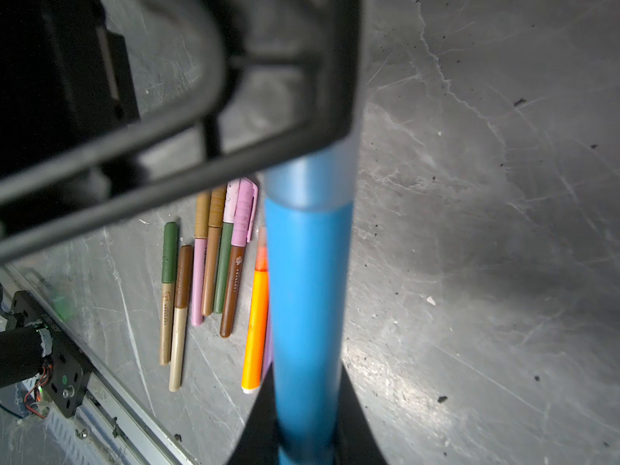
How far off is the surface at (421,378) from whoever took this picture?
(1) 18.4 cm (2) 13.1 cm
(1)
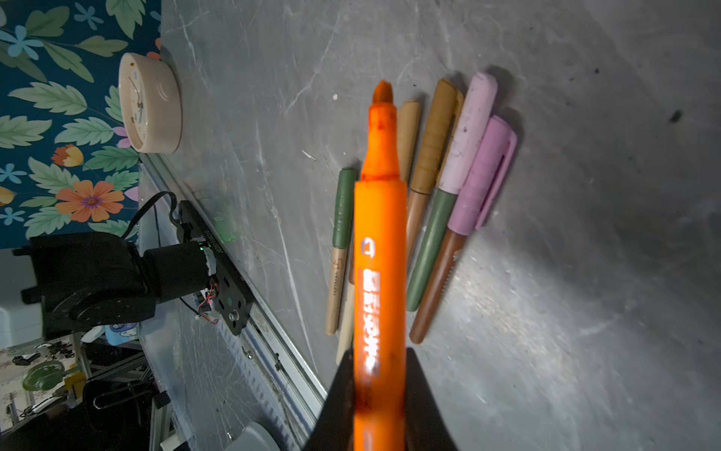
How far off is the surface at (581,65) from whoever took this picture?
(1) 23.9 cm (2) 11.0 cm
(2)
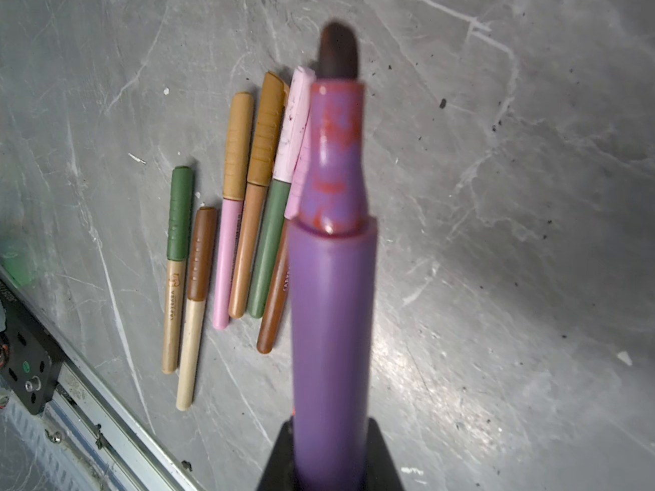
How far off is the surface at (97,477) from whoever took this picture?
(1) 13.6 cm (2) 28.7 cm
(2)
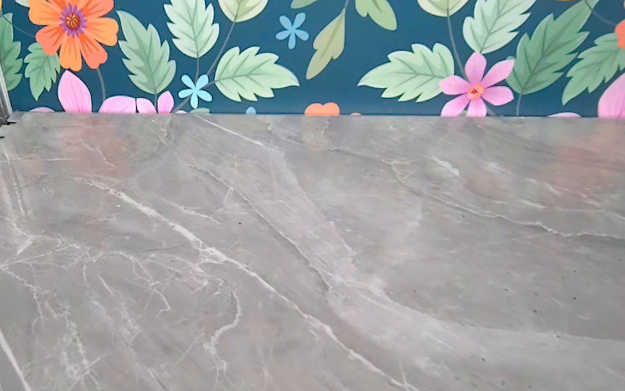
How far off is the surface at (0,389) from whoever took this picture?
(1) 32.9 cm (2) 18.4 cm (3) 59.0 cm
(2)
